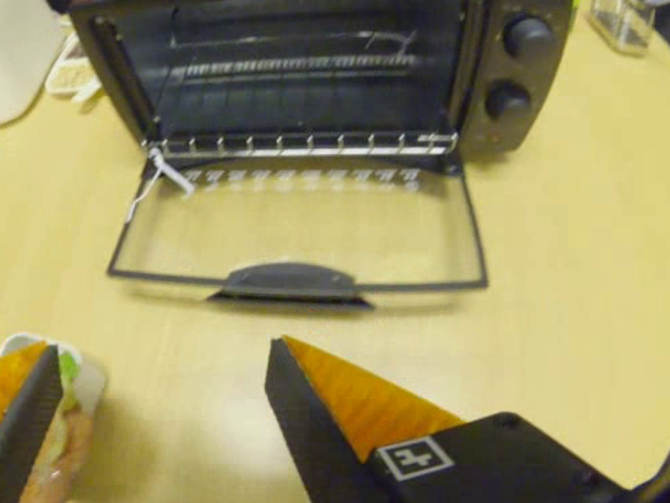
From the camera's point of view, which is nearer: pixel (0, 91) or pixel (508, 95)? pixel (508, 95)
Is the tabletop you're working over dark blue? No, the tabletop is a pale yellowish colour.
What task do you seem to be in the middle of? Using a toaster oven, perhaps to heat food
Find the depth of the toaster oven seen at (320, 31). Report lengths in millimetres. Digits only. 382
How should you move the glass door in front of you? Gently, using its handle
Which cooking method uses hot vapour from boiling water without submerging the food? Steaming
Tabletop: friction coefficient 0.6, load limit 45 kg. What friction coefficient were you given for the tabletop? The tabletop's friction coefficient is 0.6.
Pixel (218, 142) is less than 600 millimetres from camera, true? Yes
